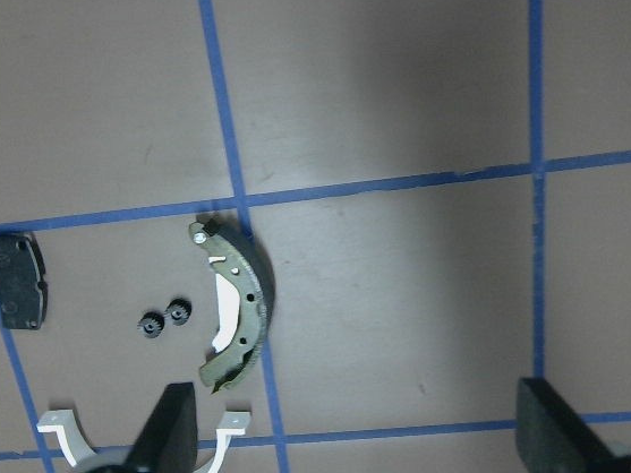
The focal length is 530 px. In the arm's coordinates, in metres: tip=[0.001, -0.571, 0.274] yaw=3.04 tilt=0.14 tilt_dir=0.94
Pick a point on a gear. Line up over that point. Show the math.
Gear: pixel (152, 325)
Going straight down, the gripper lands at: (352, 194)
Gap right in the picture ~ -0.181 m
Gap up in the picture ~ -0.119 m
Picture right, in the arm's axes = (cos(yaw), sin(yaw)) = (cos(3.04), sin(3.04)) = (-0.995, 0.101)
Picture up, in the arm's axes = (-sin(yaw), cos(yaw)) = (-0.101, -0.995)
Move = gap right * picture right + gap up * picture up = -0.181 * (-0.995, 0.101) + (-0.119) * (-0.101, -0.995) = (0.192, 0.100) m
Target = tip + move = (0.001, -0.571) + (0.192, 0.100) = (0.193, -0.471) m
Distance to move = sqrt(0.192**2 + 0.100**2) = 0.216 m
Lined up before the move (within 0.02 m)? 0.216 >= 0.02, so no
